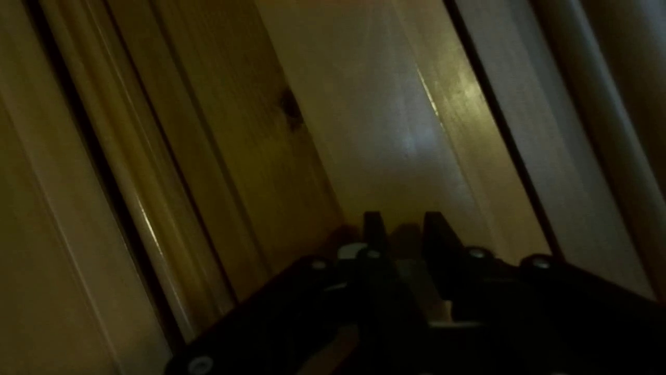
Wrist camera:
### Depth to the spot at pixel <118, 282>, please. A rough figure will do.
18 centimeters.

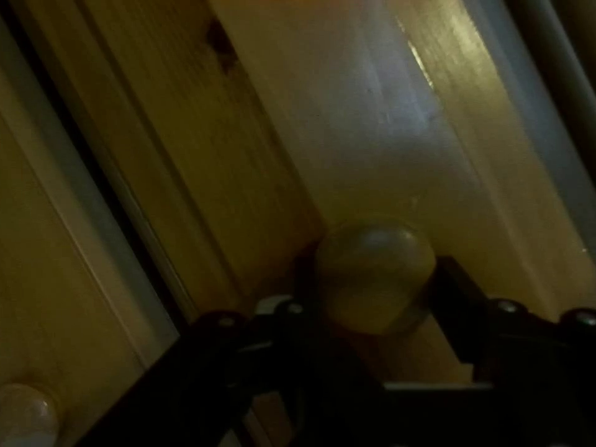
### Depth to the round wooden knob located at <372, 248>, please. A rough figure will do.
16 centimeters.

